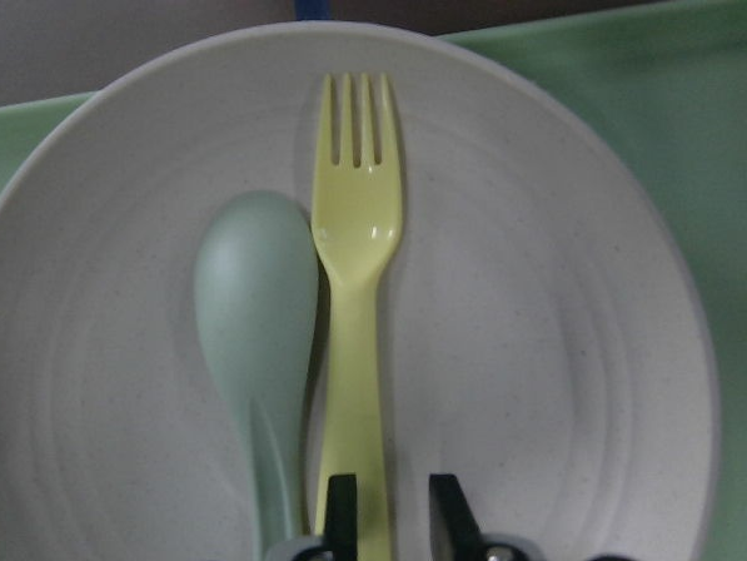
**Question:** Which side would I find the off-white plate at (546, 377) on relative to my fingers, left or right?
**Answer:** right

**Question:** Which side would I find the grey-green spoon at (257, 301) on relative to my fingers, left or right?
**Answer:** left

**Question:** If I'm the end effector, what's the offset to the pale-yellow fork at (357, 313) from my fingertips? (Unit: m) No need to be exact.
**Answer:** 0.01 to the left, 0.05 up and 0.01 forward

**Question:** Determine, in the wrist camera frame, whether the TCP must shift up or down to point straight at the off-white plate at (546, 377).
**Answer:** up

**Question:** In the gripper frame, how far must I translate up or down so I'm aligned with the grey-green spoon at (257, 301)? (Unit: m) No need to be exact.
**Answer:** 0.06 up

